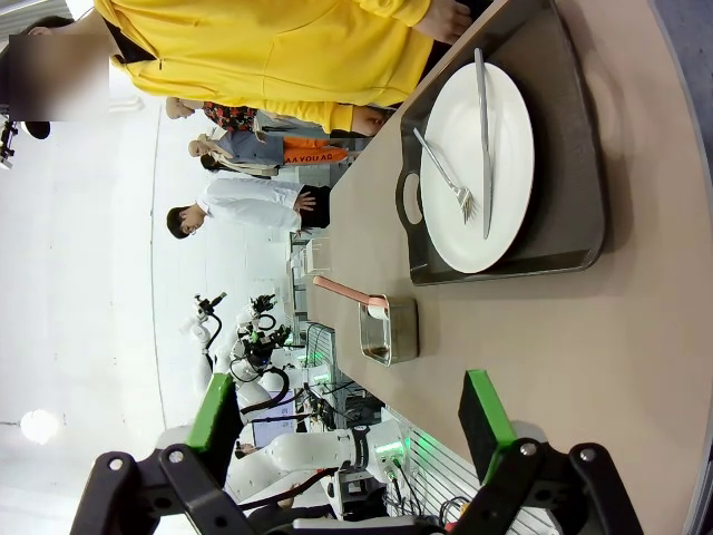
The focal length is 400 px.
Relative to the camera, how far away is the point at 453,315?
0.575m

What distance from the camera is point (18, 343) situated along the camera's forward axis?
3.397m

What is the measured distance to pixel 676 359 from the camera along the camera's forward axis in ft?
0.764

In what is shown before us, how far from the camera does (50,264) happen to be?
359.5 centimetres

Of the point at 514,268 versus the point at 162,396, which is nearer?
the point at 514,268

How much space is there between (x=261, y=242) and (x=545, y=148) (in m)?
4.186

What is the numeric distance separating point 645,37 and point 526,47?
161 mm

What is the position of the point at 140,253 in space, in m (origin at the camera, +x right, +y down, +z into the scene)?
(-2.339, -0.229, 3.938)

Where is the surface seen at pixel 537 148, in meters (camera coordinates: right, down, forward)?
(0.187, -0.131, 0.378)

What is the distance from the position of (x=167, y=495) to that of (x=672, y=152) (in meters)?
0.355

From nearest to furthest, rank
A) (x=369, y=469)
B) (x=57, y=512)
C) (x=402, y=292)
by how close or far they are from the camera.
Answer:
(x=402, y=292) → (x=369, y=469) → (x=57, y=512)

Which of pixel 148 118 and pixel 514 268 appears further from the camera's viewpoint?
pixel 148 118

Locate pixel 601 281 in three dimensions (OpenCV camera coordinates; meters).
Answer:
(0.216, 0.006, 0.314)

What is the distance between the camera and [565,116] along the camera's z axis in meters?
0.333

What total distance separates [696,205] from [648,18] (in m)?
0.160

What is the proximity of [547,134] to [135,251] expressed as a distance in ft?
14.460

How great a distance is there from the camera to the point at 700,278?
0.215 m

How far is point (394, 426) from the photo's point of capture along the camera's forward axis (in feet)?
3.783

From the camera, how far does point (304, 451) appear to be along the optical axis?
1.028 metres

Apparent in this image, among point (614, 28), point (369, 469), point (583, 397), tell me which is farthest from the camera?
point (369, 469)

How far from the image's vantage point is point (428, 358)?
65.7 centimetres

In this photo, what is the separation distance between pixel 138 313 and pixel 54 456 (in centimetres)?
216.5

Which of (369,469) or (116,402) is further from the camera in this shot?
(116,402)
